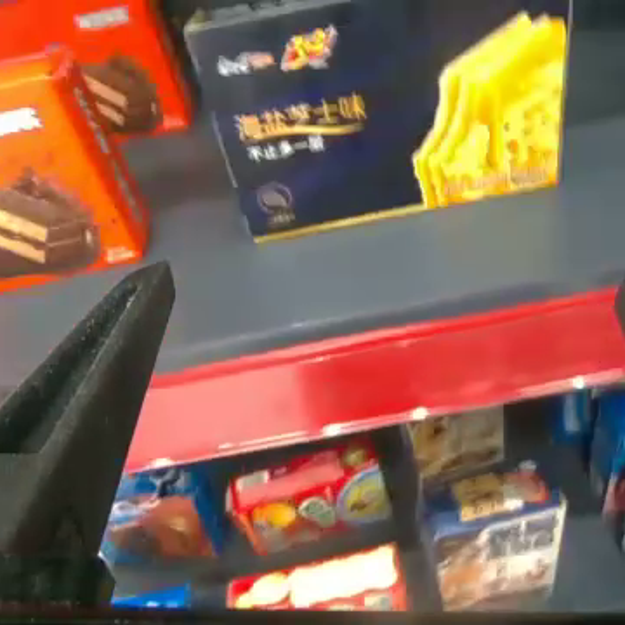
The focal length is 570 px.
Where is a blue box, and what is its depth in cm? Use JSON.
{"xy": [377, 113], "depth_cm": 25.4}
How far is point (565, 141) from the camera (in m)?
0.319
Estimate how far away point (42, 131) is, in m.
0.244
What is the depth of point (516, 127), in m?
0.264
